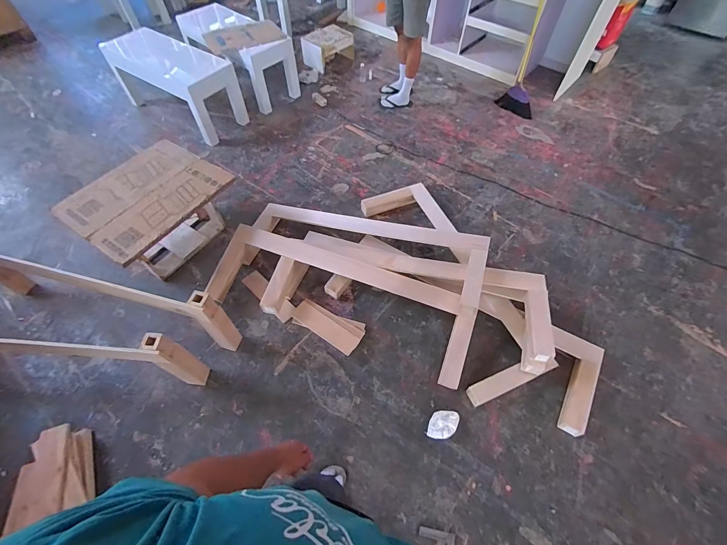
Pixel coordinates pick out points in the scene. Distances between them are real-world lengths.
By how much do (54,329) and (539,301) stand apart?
2.527 m

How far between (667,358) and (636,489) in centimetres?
69.8

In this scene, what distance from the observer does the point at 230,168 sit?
250.1cm

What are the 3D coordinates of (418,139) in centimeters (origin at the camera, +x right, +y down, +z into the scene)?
(43.6, -104.5, 261.4)

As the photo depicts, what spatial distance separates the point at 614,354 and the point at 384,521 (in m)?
1.387

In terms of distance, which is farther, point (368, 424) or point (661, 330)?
point (661, 330)

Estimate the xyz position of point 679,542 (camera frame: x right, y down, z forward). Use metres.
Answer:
(1.171, 1.000, 1.229)

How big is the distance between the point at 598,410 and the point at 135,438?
2075 mm

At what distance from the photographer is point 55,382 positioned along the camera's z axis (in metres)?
1.632

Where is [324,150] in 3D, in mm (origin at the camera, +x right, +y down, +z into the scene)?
(-307, -950, 2595)

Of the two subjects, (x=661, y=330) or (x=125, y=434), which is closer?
(x=125, y=434)

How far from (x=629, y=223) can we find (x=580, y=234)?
0.350m

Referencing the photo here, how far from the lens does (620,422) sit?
1439mm

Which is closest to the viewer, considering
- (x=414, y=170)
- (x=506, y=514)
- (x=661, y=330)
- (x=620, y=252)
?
(x=506, y=514)

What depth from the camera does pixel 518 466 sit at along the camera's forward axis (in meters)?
1.382

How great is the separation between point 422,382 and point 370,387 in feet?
0.813

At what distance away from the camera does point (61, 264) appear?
7.009ft

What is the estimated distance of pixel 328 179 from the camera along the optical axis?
2.367 meters

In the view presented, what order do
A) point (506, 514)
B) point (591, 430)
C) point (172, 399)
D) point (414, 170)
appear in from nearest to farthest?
point (506, 514) → point (591, 430) → point (172, 399) → point (414, 170)

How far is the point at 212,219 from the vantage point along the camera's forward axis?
2.112 metres

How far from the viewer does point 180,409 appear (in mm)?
1546

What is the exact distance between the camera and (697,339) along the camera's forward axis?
5.545ft

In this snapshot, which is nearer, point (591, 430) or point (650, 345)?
point (591, 430)
